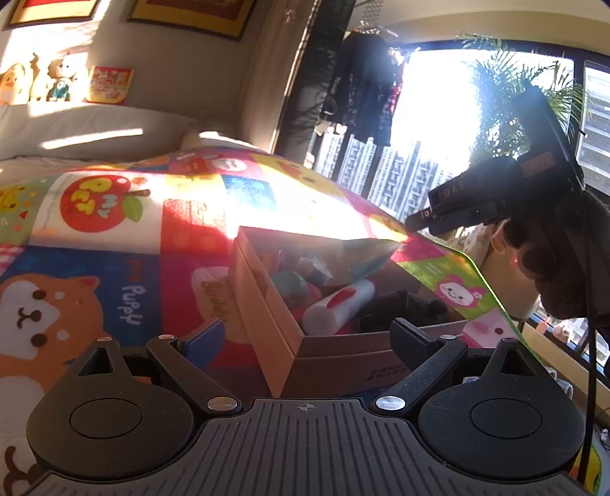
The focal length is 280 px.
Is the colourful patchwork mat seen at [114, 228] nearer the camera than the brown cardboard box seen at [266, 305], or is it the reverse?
The brown cardboard box
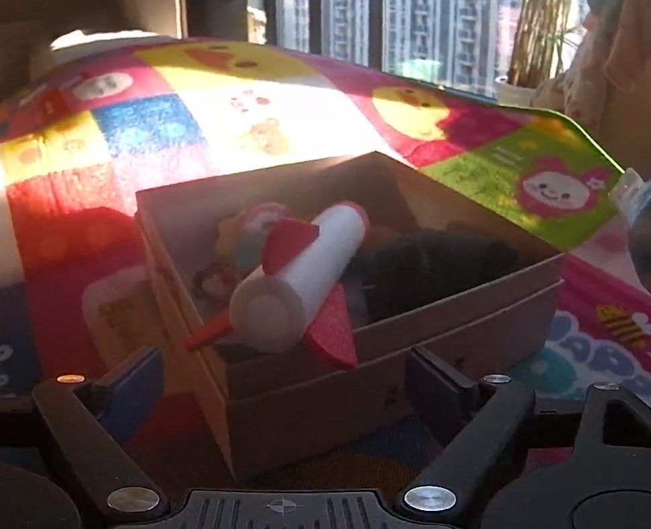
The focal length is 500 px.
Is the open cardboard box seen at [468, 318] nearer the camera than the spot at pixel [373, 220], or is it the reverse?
The open cardboard box seen at [468, 318]
